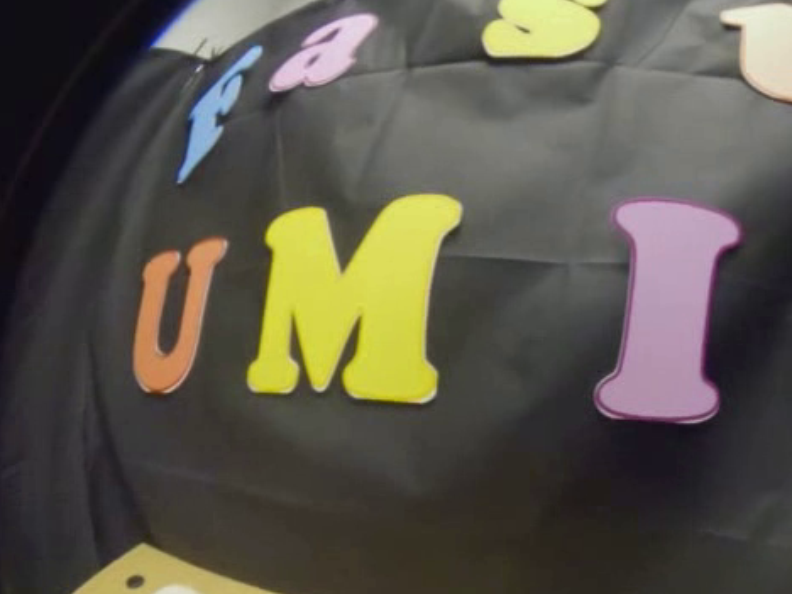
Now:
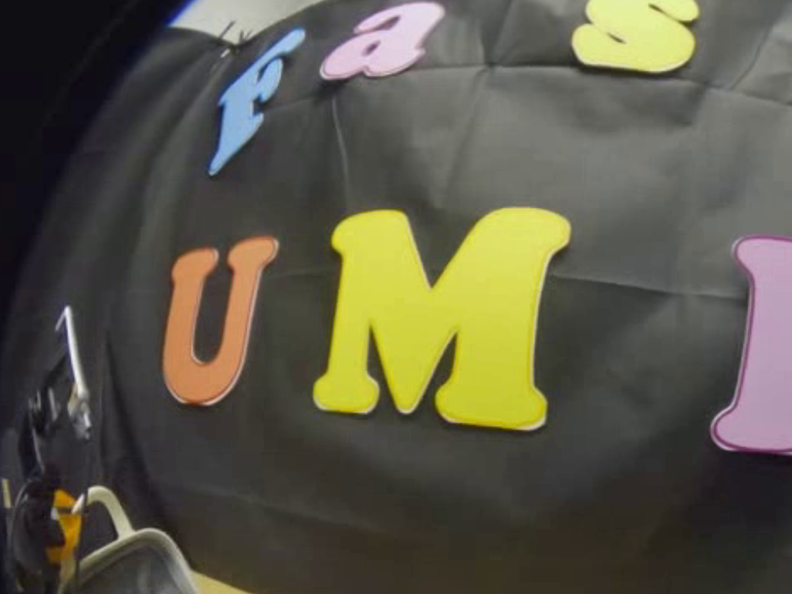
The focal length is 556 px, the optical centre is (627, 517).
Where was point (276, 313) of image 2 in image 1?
[221, 306]
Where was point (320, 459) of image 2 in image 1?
[253, 438]
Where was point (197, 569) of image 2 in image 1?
[158, 546]
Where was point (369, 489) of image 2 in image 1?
[289, 466]
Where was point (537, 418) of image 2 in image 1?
[429, 391]
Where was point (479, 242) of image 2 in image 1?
[382, 229]
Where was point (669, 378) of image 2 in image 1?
[551, 346]
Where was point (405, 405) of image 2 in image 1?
[319, 384]
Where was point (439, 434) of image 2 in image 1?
[347, 410]
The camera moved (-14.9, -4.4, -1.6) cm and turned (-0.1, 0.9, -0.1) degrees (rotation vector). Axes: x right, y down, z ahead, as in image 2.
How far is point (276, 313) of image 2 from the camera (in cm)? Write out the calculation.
In image 1: (221, 306)
Lens distortion: too large to triangulate
Depth ≈ 64.1 cm
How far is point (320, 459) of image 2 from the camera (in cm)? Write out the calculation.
In image 1: (253, 438)
Lens distortion: too large to triangulate
Depth ≈ 69.7 cm
